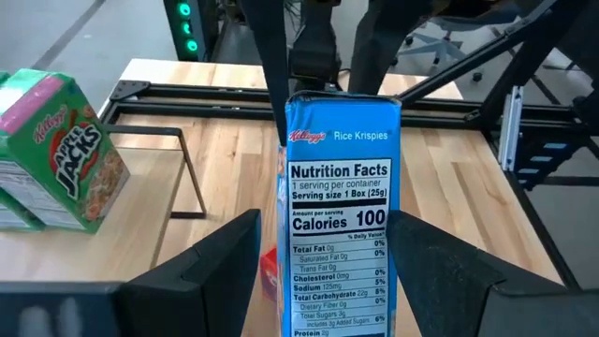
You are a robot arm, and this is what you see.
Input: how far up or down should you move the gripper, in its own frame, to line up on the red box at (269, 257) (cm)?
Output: Down by 12.8 centimeters
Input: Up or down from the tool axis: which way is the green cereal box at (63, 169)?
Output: Down
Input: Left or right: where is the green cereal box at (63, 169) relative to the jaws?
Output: Left
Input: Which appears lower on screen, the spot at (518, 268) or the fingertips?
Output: The spot at (518, 268)
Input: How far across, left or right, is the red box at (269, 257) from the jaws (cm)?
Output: Left by 4.3 centimeters
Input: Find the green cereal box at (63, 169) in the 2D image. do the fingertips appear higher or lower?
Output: Lower
